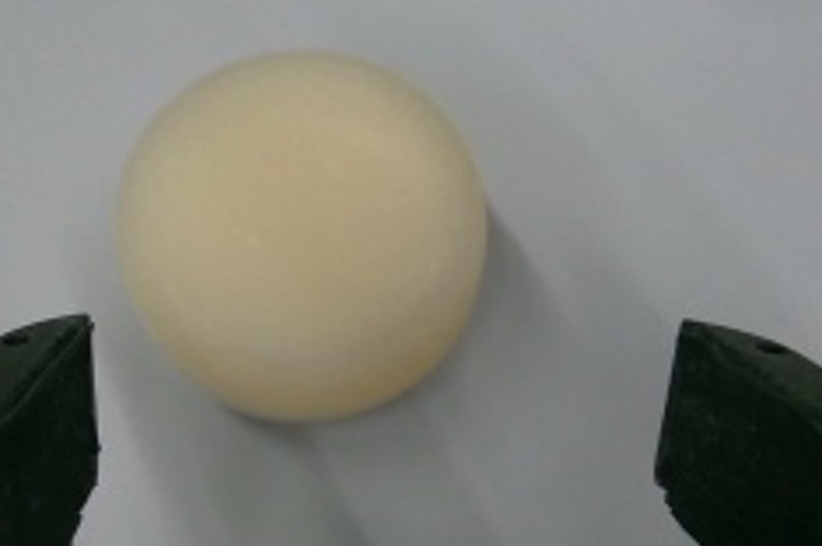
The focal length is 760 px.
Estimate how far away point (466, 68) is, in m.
0.175
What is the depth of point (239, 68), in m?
0.139
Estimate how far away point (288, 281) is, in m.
0.120
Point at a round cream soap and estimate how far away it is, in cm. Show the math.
Pixel: (302, 204)
Opposite edges: (120, 236), (484, 236)
Apparent size = 484 - 120 = 364 px
True size ≈ 6.1 cm
Depth = focal length * true size / apparent size = 760 * 6.1 / 364 = 12.7 cm
